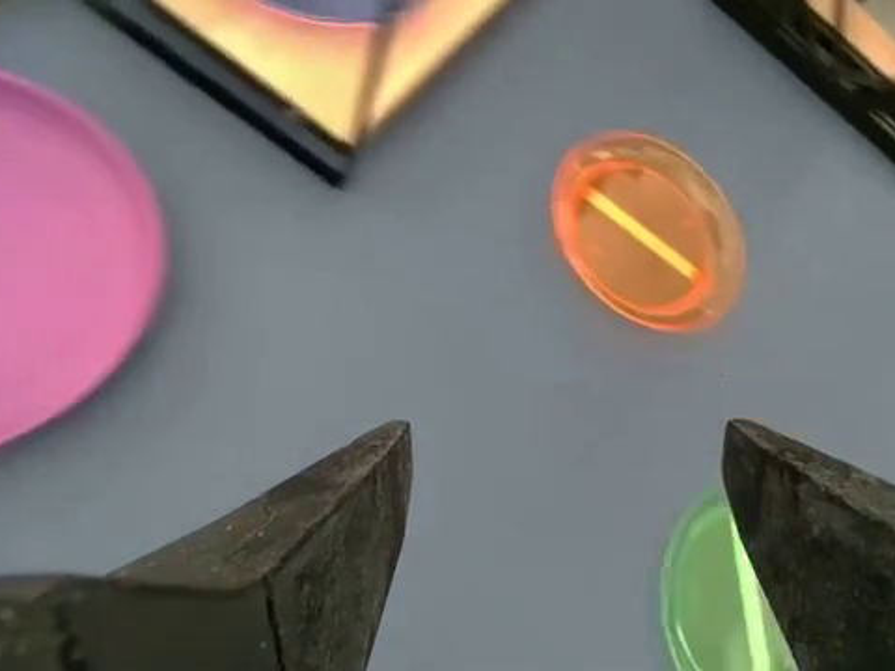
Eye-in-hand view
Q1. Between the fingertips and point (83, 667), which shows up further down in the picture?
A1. Point (83, 667)

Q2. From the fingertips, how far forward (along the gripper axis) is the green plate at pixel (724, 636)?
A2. About 197mm

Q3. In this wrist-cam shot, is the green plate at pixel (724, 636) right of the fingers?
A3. Yep

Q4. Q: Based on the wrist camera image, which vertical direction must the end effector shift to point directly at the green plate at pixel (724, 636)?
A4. Down

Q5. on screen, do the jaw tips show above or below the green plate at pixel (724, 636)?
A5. Above

